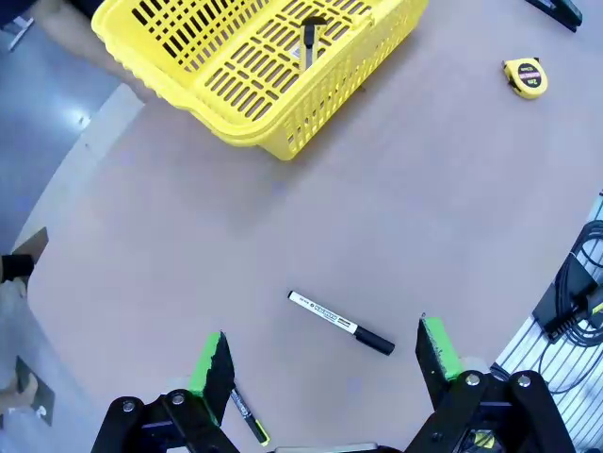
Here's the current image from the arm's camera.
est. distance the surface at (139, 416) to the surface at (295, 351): 12.6 inches
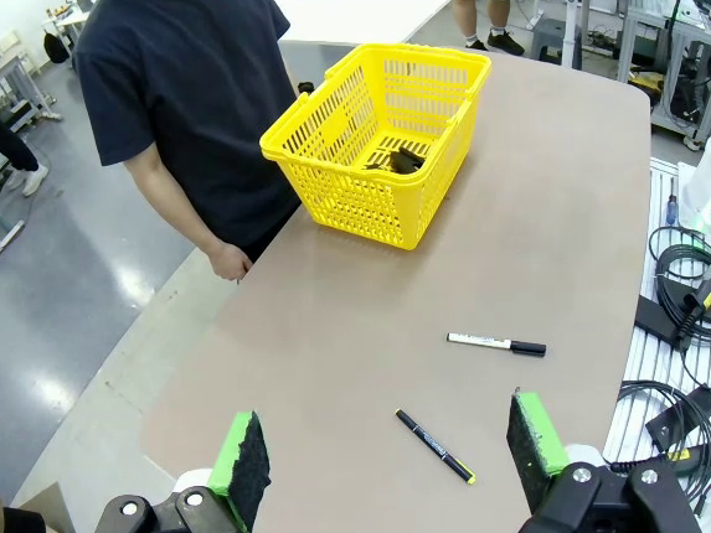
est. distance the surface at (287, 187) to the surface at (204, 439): 22.9 inches
